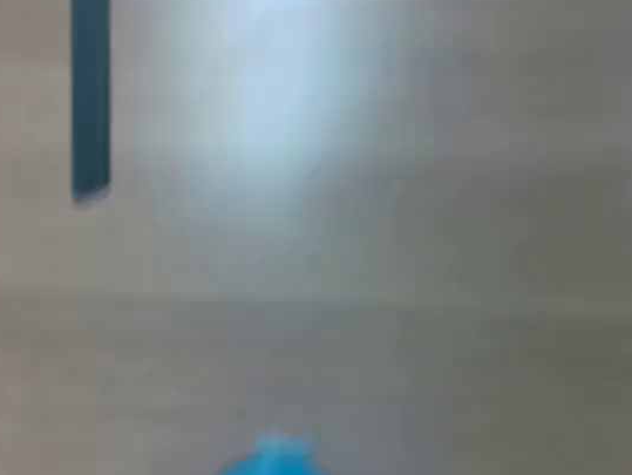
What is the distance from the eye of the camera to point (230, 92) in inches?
16.39

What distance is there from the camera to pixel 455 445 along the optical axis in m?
0.42

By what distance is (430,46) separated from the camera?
40.5 cm

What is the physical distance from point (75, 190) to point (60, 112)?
1.84 inches

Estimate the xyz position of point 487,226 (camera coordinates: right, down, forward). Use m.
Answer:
(0.097, -0.006, 0.411)

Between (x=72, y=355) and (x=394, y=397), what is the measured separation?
0.649ft

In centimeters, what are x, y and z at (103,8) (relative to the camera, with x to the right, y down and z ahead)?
(-12.3, -13.2, 41.9)

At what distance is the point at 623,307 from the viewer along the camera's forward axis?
41.0cm

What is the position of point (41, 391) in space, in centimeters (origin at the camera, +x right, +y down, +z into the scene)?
(-17.0, 9.5, 44.1)

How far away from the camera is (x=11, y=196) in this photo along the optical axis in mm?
431

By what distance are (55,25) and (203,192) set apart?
0.422ft

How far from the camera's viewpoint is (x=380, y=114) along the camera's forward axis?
0.41m

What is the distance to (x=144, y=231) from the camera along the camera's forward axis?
427mm

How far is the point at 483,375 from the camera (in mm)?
420

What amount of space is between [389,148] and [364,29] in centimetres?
6.7

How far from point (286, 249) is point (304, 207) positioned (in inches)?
1.06

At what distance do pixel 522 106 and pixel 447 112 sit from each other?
4.1cm

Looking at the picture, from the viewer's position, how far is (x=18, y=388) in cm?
44.2
